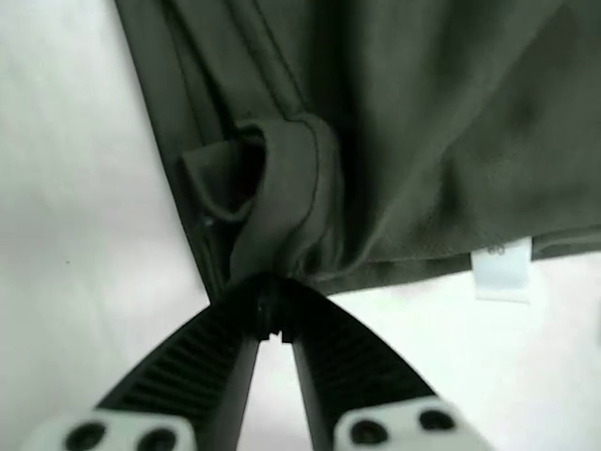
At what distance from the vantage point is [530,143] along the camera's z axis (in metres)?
0.120

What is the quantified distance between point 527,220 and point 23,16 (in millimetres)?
152

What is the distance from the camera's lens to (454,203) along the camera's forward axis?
0.125m

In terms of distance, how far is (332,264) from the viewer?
129 millimetres

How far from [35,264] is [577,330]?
189 millimetres

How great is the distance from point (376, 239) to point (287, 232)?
26 millimetres

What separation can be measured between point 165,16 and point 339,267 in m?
0.085

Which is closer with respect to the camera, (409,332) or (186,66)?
(186,66)

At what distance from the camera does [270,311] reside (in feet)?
0.385

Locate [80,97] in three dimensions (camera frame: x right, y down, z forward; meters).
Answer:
(-0.063, -0.037, 0.123)

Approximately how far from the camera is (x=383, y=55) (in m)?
0.110

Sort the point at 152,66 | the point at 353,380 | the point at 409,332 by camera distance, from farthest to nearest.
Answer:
the point at 409,332
the point at 152,66
the point at 353,380

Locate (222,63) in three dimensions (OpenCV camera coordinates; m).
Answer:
(-0.021, -0.044, 0.115)

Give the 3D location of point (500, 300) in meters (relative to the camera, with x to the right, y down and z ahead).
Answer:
(0.068, 0.026, 0.144)

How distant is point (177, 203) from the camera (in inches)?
5.07

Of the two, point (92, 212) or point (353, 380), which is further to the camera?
point (92, 212)

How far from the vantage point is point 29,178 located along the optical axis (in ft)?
0.431

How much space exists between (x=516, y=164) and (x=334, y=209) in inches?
2.08

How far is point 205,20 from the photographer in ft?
0.366

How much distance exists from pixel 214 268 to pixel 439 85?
84mm

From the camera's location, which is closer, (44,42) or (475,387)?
(44,42)

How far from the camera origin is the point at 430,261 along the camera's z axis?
0.136m

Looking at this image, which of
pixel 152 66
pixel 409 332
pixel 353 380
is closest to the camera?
pixel 353 380
